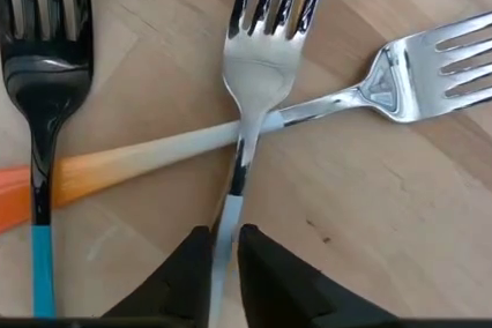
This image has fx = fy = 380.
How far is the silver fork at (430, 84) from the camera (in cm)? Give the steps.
Real size ≈ 2.6 cm
Endpoints: (416, 34), (439, 115)
Apparent size = √((439 - 416)² + (115 - 34)²) = 84 px
Distance from the camera = focal length × real size / apparent size = 380 × 2.6 / 84 = 11.8 cm
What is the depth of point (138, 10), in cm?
10.8
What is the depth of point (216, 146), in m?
0.110
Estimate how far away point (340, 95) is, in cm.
11.2
